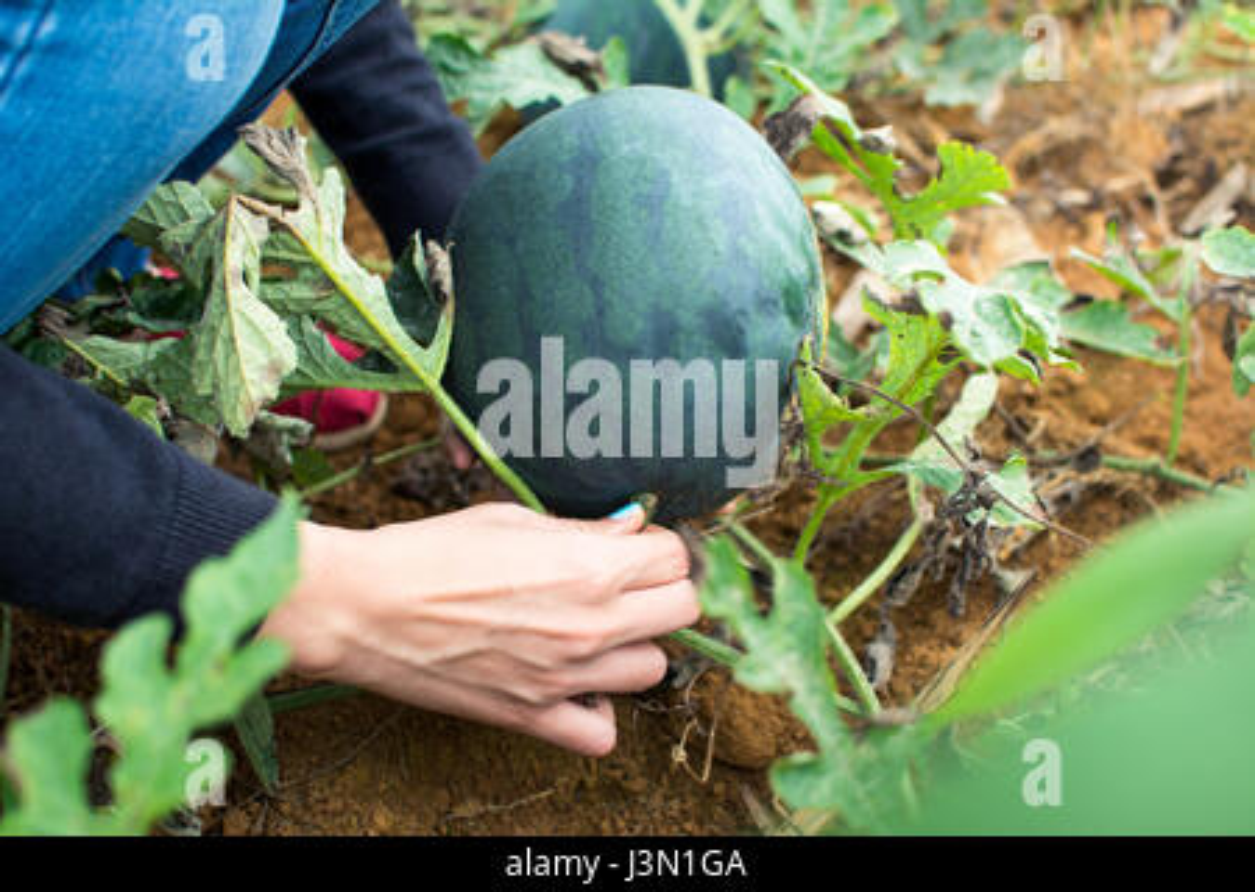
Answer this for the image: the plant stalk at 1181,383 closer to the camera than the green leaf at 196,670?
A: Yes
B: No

B

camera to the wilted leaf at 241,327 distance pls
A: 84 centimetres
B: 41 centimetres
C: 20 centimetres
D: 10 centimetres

A

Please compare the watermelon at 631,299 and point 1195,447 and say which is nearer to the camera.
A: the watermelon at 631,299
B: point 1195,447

A

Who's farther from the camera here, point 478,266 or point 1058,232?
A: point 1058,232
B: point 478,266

A

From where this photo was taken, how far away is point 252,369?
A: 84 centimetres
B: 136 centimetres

A

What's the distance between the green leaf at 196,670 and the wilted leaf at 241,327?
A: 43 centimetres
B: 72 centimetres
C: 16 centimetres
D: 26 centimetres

D

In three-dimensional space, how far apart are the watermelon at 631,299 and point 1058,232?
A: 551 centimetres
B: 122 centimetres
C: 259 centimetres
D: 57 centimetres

D

